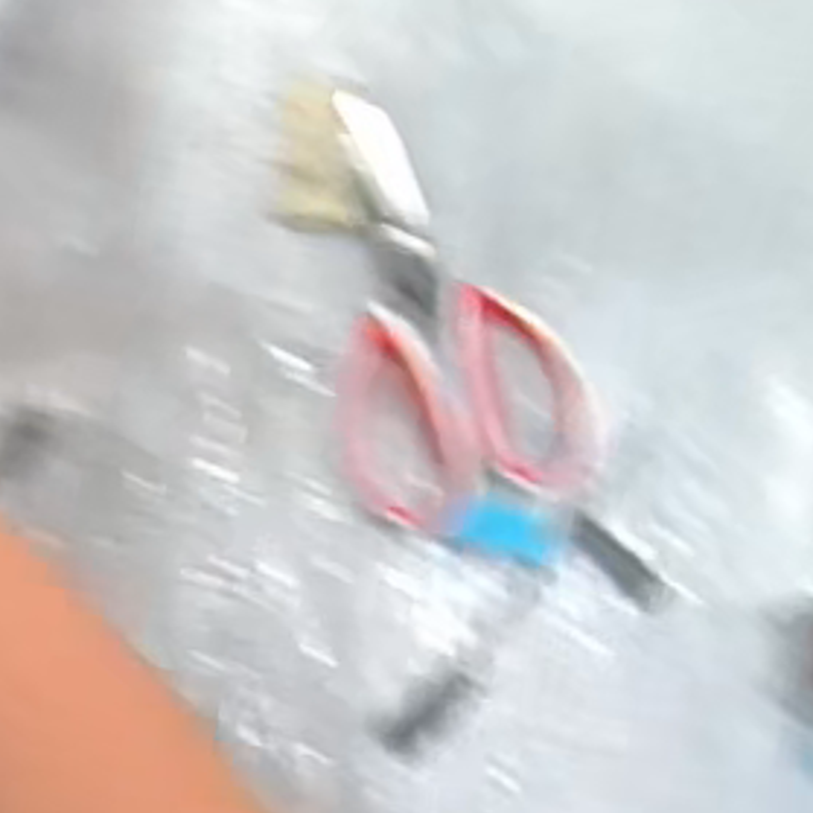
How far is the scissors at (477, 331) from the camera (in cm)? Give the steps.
Opposite edges: (380, 106), (396, 527)
Actual span across the line of sight ≈ 17.9 cm
Apparent span = √((396 − 380)² + (527 − 106)²) = 421 px
Focal length ≈ 1670 px
Distance from the camera = focal length × actual span ÷ apparent span = 1670 × 17.9 ÷ 421 = 71.0 cm
